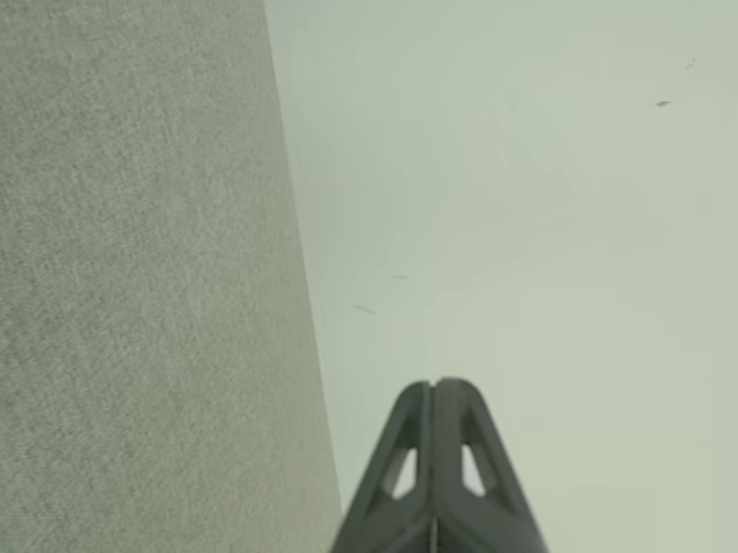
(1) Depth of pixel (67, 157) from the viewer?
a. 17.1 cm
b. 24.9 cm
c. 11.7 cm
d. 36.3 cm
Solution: b. 24.9 cm
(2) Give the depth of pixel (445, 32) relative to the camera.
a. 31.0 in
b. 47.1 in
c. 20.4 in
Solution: c. 20.4 in
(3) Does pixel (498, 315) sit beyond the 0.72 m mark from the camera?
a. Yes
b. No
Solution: b. No
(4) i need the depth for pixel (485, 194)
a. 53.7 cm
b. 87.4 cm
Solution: a. 53.7 cm
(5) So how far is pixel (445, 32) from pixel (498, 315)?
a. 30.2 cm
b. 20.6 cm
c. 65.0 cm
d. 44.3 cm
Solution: b. 20.6 cm
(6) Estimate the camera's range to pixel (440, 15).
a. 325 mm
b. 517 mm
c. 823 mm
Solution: b. 517 mm
